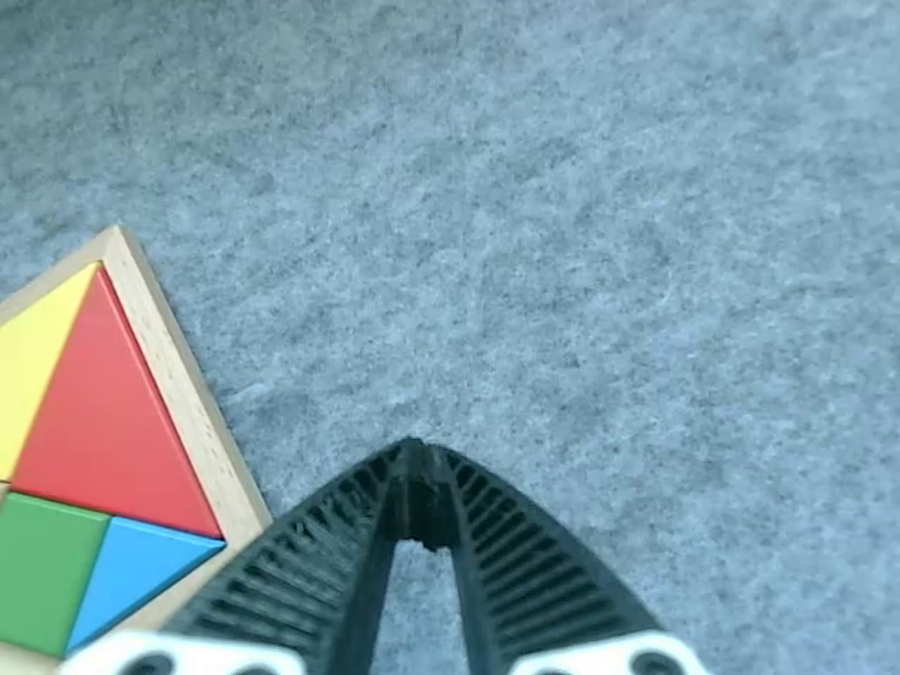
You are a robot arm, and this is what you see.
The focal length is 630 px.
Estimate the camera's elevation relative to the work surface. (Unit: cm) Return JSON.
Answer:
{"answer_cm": 16}
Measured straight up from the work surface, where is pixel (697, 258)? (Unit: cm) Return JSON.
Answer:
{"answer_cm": 0}
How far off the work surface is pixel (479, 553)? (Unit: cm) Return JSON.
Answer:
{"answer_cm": 6}
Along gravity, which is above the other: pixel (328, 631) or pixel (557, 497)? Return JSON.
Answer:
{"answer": "pixel (328, 631)"}
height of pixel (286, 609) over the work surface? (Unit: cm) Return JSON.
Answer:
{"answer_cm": 7}
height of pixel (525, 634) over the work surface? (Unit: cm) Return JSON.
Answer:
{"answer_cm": 7}
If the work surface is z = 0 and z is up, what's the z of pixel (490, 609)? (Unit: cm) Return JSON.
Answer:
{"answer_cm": 7}
